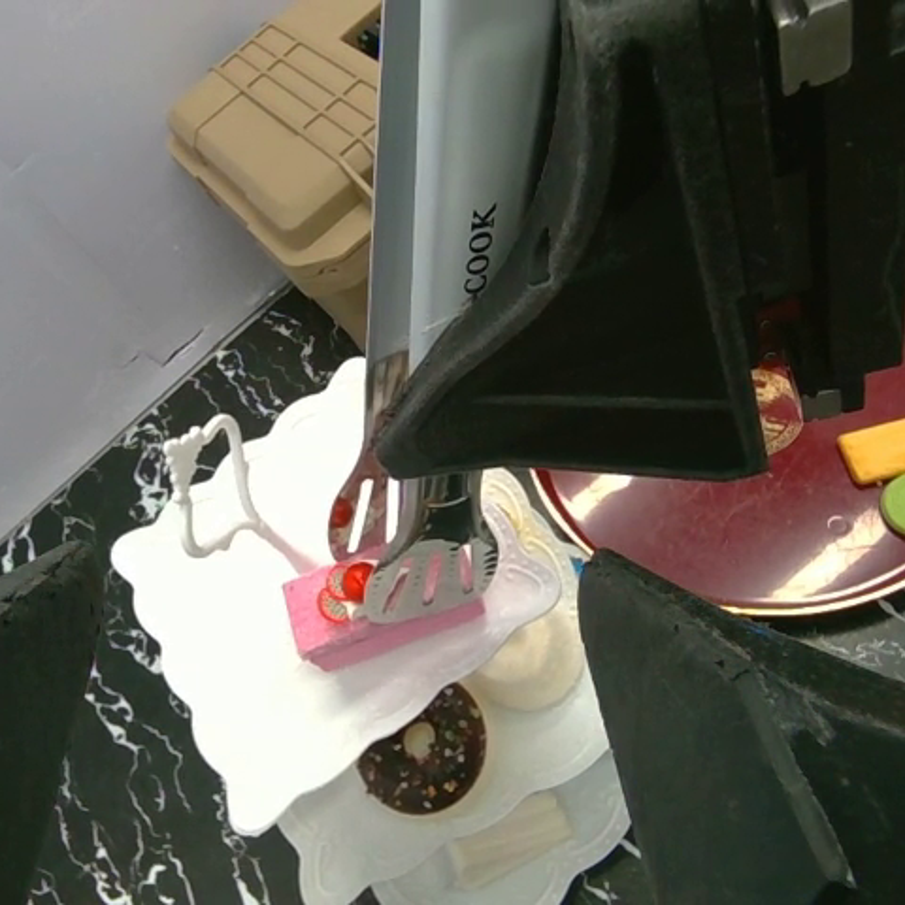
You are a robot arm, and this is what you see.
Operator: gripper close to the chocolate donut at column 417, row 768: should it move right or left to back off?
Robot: Left
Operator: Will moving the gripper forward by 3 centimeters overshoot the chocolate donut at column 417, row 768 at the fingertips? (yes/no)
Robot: No
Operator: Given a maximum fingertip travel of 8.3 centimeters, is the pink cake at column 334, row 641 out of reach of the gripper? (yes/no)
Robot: Yes
